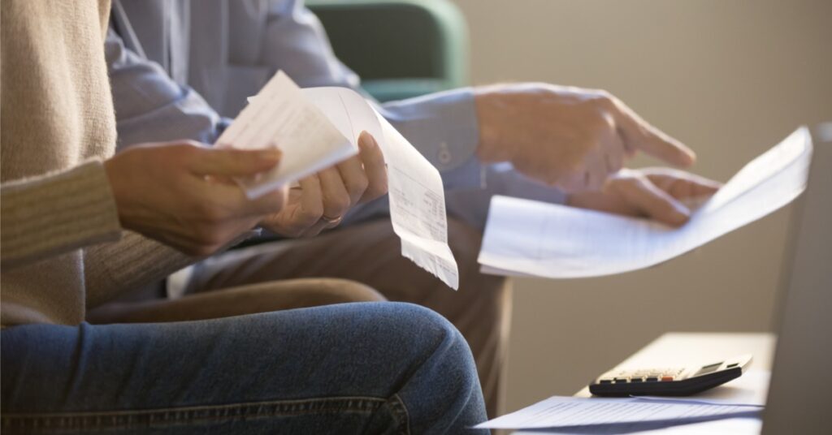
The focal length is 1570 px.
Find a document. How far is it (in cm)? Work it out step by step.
Location: (633, 237)
Edge pixels: (478, 260), (805, 182)
Size in pixels = √((805 - 478)² + (260 - 182)²) = 336 px
Physical size ≈ 29.4 cm
Depth = focal length × physical size / size in pixels = 1570 × 29.4 / 336 = 137.4 cm
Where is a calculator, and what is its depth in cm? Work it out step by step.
Location: (669, 378)
Edge pixels: (589, 389), (747, 367)
Size in pixels = √((747 - 589)² + (389 - 367)²) = 160 px
Physical size ≈ 11.7 cm
Depth = focal length × physical size / size in pixels = 1570 × 11.7 / 160 = 114.8 cm
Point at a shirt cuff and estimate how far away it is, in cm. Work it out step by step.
Location: (442, 132)
Edge pixels: (412, 98), (480, 183)
Size in pixels = √((480 - 412)² + (183 - 98)²) = 109 px
Physical size ≈ 10.3 cm
Depth = focal length × physical size / size in pixels = 1570 × 10.3 / 109 = 148.4 cm
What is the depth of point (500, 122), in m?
1.481
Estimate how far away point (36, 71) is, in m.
1.113
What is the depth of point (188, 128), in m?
1.381
